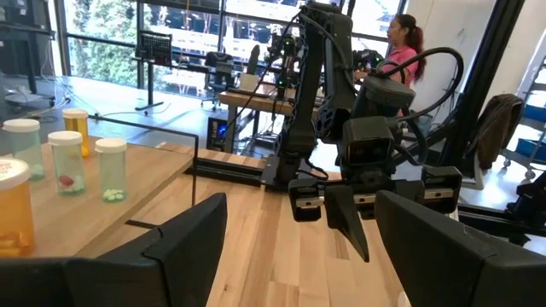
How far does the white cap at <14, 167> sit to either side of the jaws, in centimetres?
left 18.8 cm

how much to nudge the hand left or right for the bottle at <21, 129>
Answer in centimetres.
left 26.7 cm

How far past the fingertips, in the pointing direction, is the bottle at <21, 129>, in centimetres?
17.1 cm

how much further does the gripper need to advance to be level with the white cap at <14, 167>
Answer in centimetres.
7.5 cm

